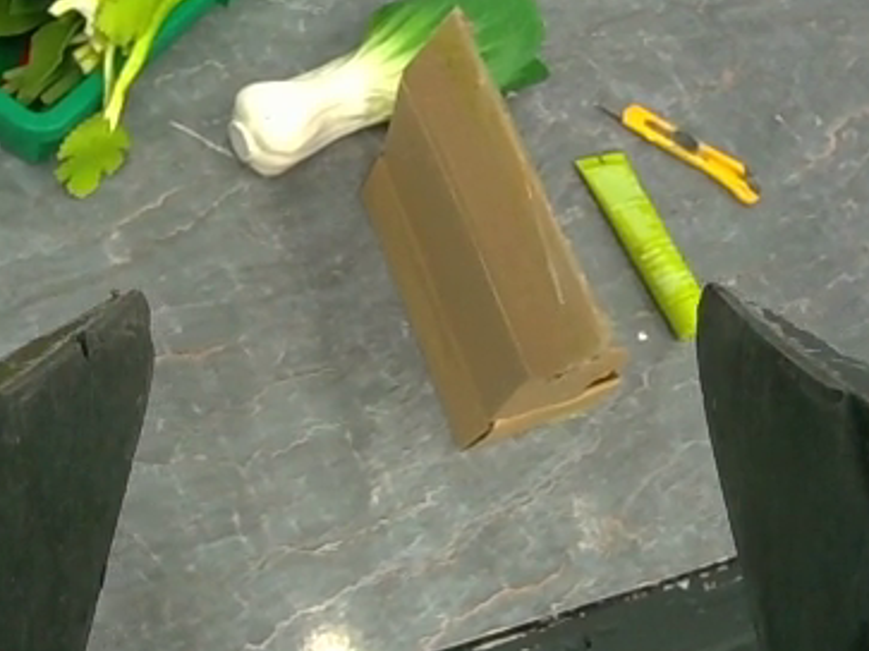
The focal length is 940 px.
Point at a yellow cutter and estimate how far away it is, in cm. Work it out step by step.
Location: (642, 123)
Edge pixels: (627, 108), (757, 192)
Size in pixels = √((757 − 627)² + (192 − 108)²) = 155 px
True size ≈ 12.7 cm
Depth = focal length × true size ÷ size in pixels = 940 × 12.7 ÷ 155 = 77.0 cm
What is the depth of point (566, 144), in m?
0.704
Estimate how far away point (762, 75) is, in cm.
84.1
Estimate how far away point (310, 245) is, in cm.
58.0
